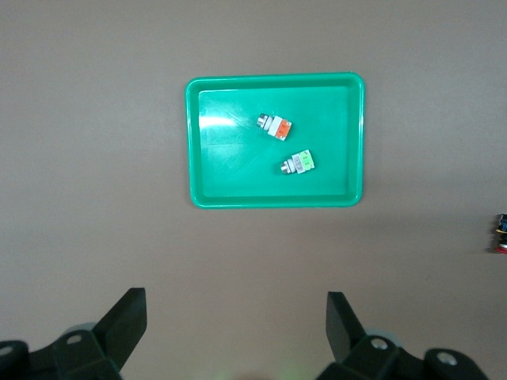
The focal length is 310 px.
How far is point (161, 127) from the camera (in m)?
0.62
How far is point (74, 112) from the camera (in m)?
0.62
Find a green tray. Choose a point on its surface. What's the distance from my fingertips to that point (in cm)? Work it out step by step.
Where the fingertips would meet: pixel (236, 309), depth ≈ 16.4 cm
Green tray: pixel (234, 158), depth ≈ 62.3 cm
Forward = object depth - fingertip depth = 62.3 - 16.4 = 45.9 cm
Right of the fingertips ≈ -3.2 cm
Down from the fingertips ≈ -13.2 cm
Straight-line distance = sqrt(forward^2 + right^2 + down^2) = sqrt(45.9^2 + (-3.2)^2 + (-13.2)^2) = 47.9 cm
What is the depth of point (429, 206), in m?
0.62
